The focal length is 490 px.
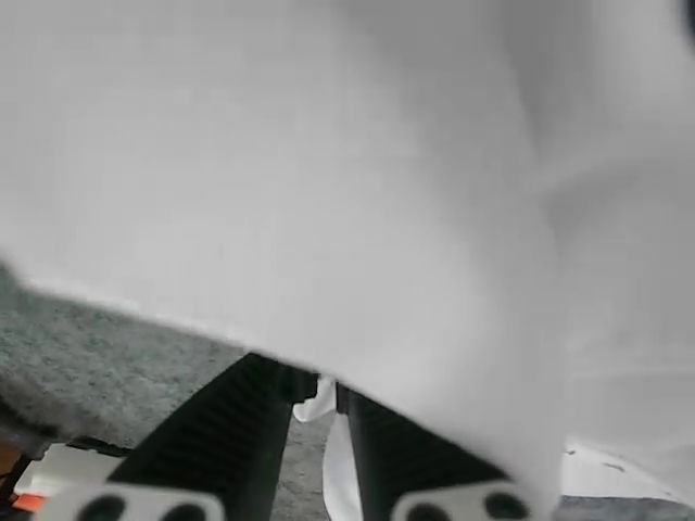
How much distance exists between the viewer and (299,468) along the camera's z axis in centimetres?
17.1

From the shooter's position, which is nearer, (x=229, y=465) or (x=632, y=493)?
(x=229, y=465)

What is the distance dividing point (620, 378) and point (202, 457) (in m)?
0.08

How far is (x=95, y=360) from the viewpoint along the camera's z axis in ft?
0.48

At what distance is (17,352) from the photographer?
15.5 centimetres

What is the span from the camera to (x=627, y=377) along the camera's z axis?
4.02 inches

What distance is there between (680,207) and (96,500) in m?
0.10

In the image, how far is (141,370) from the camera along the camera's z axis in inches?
5.72

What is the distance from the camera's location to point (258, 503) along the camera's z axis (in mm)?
87

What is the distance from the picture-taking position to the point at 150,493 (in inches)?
2.86

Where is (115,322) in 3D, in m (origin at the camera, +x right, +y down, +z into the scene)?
(-0.064, 0.016, 0.129)

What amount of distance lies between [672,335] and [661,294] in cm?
1.2

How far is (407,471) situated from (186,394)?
8.9 centimetres

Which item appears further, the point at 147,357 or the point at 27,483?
the point at 27,483

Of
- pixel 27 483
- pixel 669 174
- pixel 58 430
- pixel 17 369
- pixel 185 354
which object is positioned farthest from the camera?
pixel 27 483

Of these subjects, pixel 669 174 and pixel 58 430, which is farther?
pixel 58 430

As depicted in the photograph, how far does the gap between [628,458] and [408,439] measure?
67 mm

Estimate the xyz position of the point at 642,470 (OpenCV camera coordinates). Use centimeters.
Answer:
(7.3, 5.4, 12.6)

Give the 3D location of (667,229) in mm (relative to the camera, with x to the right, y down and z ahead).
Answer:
(48, -5, 76)

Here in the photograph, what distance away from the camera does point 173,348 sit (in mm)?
132

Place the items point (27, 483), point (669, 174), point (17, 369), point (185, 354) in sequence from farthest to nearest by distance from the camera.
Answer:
point (27, 483), point (17, 369), point (185, 354), point (669, 174)

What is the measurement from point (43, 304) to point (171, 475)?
0.08 m

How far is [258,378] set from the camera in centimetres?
10.8
